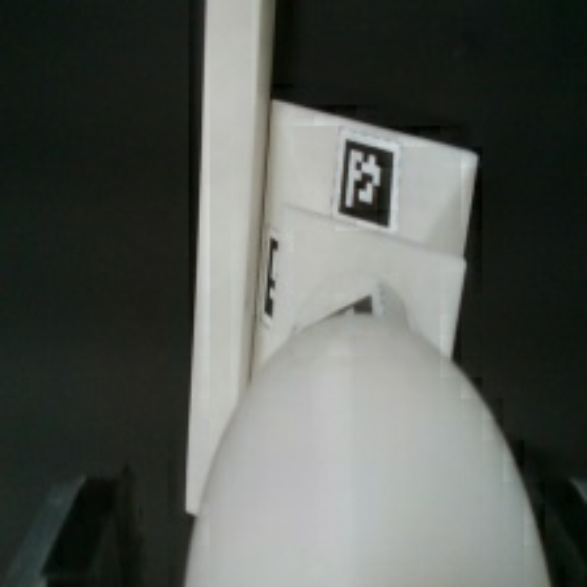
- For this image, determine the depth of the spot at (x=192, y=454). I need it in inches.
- 7.0 in
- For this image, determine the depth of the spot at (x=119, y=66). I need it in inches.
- 7.4 in
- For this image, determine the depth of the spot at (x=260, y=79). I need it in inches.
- 6.1 in
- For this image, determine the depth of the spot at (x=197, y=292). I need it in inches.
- 6.5 in
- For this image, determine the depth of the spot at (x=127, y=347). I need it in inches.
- 8.2 in
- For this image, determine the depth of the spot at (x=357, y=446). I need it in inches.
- 2.6 in
